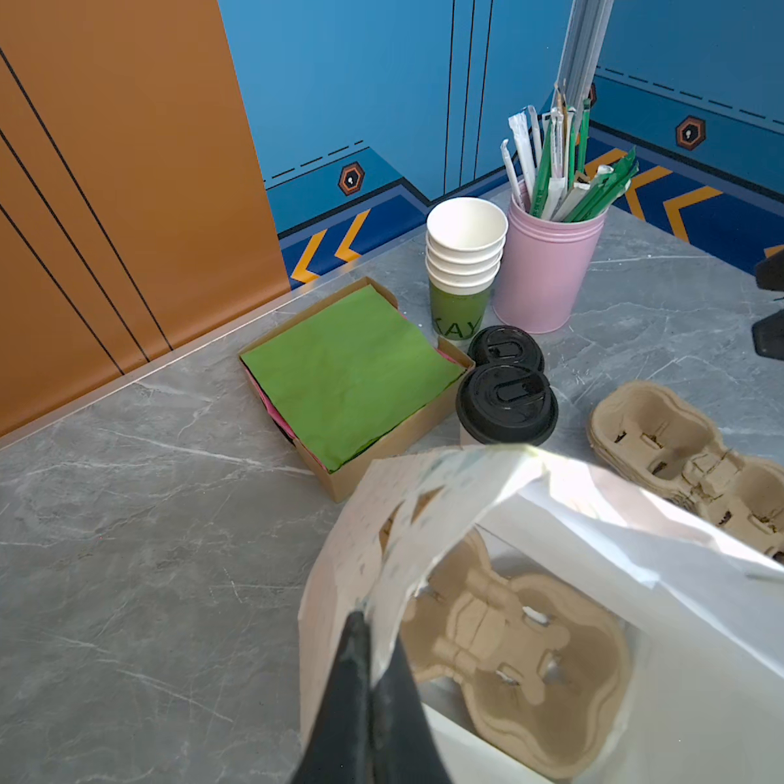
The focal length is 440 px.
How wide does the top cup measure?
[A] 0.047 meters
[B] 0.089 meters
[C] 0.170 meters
[B] 0.089 meters
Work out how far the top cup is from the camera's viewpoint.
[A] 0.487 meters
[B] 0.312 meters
[A] 0.487 meters
